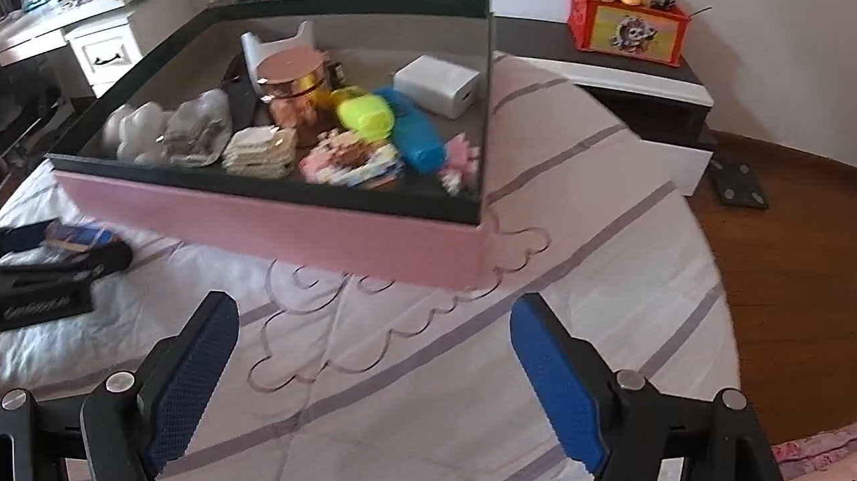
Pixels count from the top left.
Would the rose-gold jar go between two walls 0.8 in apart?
No
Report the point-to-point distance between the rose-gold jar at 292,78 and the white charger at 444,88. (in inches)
3.9 in
